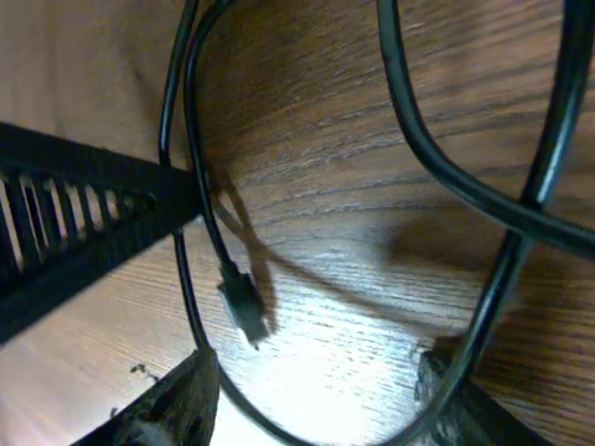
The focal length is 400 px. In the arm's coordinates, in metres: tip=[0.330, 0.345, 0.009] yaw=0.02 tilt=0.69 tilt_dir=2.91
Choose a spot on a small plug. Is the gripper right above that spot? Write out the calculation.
Small plug: pixel (244, 304)
Where the gripper would land: (364, 336)
Gap right in the image ≈ -0.046 m
Gap up in the image ≈ -0.004 m
Image right, in the arm's axes = (cos(yaw), sin(yaw)) = (cos(0.02), sin(0.02)) = (1.000, 0.020)
Image up, in the arm's axes = (-sin(yaw), cos(yaw)) = (-0.020, 1.000)
Move = gap right × image right + gap up × image up = -0.046 × (1.000, 0.020) + (-0.004) × (-0.020, 1.000) = (-0.046, -0.005) m
Target = tip + move = (0.330, 0.345) + (-0.046, -0.005) = (0.284, 0.340) m
Distance to move = √((-0.046)² + (-0.005)²) = 0.046 m
Lined up (within 0.02 m)? 0.046 ≥ 0.02, so no
